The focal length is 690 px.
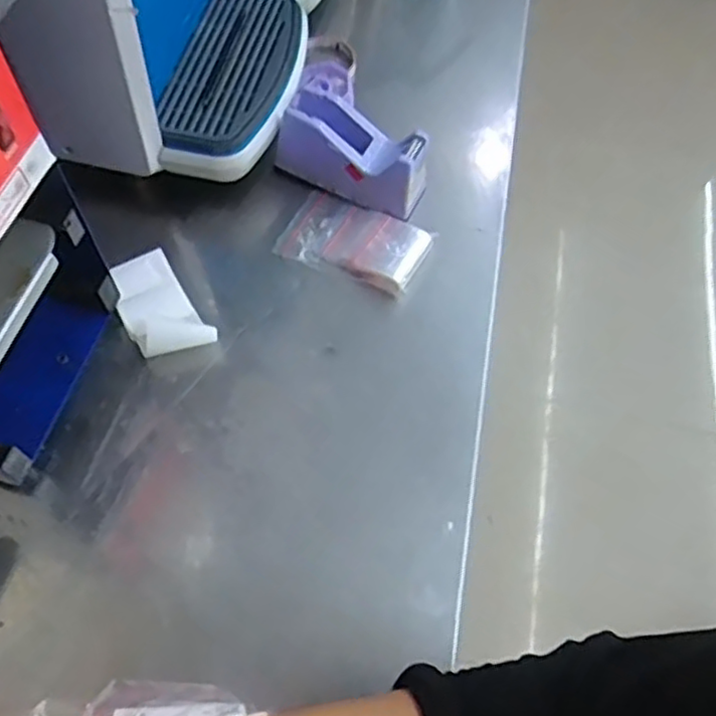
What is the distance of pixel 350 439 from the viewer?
636 mm

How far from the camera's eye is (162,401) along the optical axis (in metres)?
0.637

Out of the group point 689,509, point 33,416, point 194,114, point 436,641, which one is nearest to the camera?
point 436,641

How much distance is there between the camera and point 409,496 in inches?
24.18

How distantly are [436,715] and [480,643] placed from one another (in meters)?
1.179

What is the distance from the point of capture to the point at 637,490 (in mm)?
1360

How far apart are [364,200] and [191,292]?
20.7 centimetres

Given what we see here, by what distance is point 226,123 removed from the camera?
2.239 ft

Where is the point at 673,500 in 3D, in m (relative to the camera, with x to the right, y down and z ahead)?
(0.629, 0.284, 1.367)

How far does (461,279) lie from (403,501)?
24.2 cm

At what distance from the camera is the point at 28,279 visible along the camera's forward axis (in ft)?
1.727

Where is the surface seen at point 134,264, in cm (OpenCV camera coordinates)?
(-22.5, -9.3, 68.8)

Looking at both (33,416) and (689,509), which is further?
(689,509)

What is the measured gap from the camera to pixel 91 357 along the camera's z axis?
64.2 centimetres

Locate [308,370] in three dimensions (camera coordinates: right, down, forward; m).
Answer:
(-0.048, 0.012, 0.661)

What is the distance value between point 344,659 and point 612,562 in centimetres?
103.4

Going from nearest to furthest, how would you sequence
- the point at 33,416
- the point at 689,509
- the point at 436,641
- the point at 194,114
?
the point at 436,641 → the point at 33,416 → the point at 194,114 → the point at 689,509

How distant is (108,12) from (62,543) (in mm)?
429

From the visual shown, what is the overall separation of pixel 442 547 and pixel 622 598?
103.1 cm

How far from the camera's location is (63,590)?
0.559 meters

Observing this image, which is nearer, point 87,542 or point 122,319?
point 87,542

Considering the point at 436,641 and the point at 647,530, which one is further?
the point at 647,530

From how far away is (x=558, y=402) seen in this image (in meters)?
1.785
